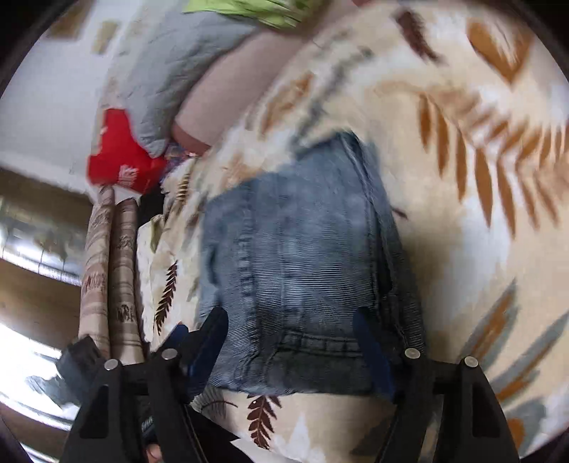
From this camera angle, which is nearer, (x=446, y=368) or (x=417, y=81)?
(x=446, y=368)

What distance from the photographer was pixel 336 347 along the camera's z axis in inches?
4.70

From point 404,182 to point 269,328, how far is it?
14.1cm

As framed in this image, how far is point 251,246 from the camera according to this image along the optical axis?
18.3 centimetres

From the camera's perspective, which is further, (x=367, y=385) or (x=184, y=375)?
(x=367, y=385)

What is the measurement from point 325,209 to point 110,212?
0.868 metres

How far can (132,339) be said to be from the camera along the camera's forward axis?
506 mm

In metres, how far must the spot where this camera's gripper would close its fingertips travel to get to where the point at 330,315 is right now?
0.025

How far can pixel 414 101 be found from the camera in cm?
11.7

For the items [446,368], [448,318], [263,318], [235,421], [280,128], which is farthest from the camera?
[280,128]

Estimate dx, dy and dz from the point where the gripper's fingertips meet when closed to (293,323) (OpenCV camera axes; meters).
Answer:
(0.002, 0.012, 0.013)

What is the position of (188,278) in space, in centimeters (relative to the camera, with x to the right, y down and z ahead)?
(-20.3, 5.6, 41.0)

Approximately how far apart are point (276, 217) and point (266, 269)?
4.3cm

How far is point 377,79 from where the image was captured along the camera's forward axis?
0.139 m

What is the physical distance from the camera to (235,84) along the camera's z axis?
0.455 meters

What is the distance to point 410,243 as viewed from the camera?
0.126 m

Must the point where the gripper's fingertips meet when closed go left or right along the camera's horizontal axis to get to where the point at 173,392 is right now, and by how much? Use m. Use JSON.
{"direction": "left", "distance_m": 0.039}

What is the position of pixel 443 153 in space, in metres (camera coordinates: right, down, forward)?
(0.105, -0.066, 0.111)

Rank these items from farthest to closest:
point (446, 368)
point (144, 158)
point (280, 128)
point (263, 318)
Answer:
1. point (144, 158)
2. point (280, 128)
3. point (263, 318)
4. point (446, 368)

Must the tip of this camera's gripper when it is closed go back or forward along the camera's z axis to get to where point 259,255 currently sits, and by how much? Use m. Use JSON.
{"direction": "forward", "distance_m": 0.045}

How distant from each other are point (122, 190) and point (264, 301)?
100.3 cm

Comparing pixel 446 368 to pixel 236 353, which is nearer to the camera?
pixel 446 368

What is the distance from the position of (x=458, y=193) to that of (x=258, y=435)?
296mm

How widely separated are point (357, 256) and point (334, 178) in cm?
6.0

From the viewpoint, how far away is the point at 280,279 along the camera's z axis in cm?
15.8

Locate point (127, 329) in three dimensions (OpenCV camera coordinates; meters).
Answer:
(-0.498, 0.243, 0.513)

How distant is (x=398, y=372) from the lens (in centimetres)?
6.5
